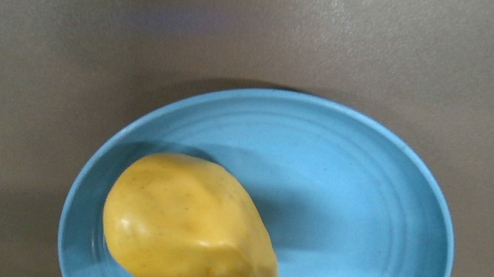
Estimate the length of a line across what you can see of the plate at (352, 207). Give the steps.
Actual span ≈ 18.7 cm
Edge pixels: (58, 232), (452, 232)
Span in pixels = 452 − 58 = 394 px
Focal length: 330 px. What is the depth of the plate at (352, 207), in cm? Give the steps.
Depth = focal length × actual span / span in pixels = 330 × 18.7 / 394 = 15.7 cm
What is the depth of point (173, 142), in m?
0.155
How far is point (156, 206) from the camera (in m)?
0.133
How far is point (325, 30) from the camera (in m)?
0.142
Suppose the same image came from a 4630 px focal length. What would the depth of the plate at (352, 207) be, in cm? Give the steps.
Depth = focal length × actual span / span in pixels = 4630 × 18.7 / 394 = 219.7 cm
